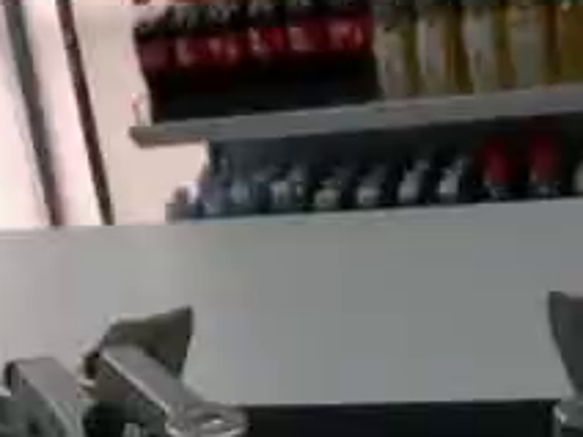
How far back from the lens is the spot at (235, 309) (centimeters)? Round it. 57
please estimate depth for the spot at (554, 37)
Measure in centimeters. Round it. 134
Pick the farther one: the spot at (339, 254) or the spot at (457, 191). spot at (457, 191)
Is it the spot at (213, 237) or the spot at (537, 284) that's closer to the camera? spot at (537, 284)
Q: distance between the spot at (339, 254) and the spot at (537, 284) (centimeters)? Round it. 15
Between the spot at (457, 191) and the spot at (213, 237), what's the distance (centimeters)? Round it. 80
What is the distance between the camera and the spot at (193, 4) (centimeters)? Round it. 154
